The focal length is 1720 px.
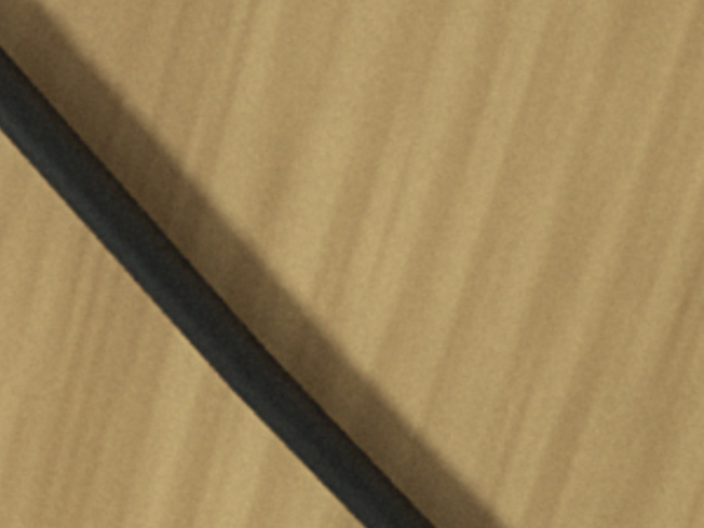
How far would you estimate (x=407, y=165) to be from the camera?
0.149 m

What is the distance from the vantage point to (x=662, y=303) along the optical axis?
0.494ft

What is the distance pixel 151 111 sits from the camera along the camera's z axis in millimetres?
150

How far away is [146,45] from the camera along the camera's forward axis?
148 millimetres

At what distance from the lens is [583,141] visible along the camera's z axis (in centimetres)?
14.6
